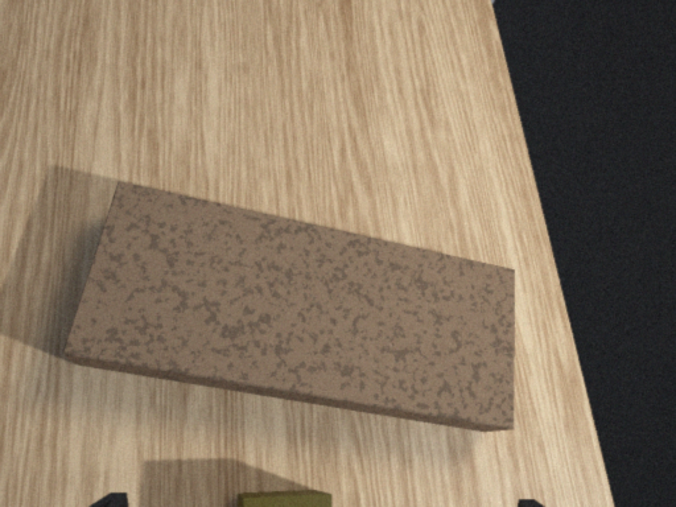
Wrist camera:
Taking 580 mm as the threshold, is the box at (296, 313) beyond it from the camera?
A) No B) Yes
A)

Can you tell me which is farther away, pixel (17, 7) or pixel (81, 388)?
A) pixel (17, 7) B) pixel (81, 388)
A)

What's the additional depth of pixel (419, 73) compared with pixel (24, 111)?
A) 50 mm B) 80 mm C) 126 mm
B)

From where this photo was taken, how far away is pixel (116, 383)?
A) 267 mm B) 515 mm
A)

the depth at pixel (425, 169)?
A) 357 mm B) 217 mm
A)

Estimate depth: pixel (54, 159).
A) 1185 mm B) 749 mm C) 299 mm D) 473 mm
C)

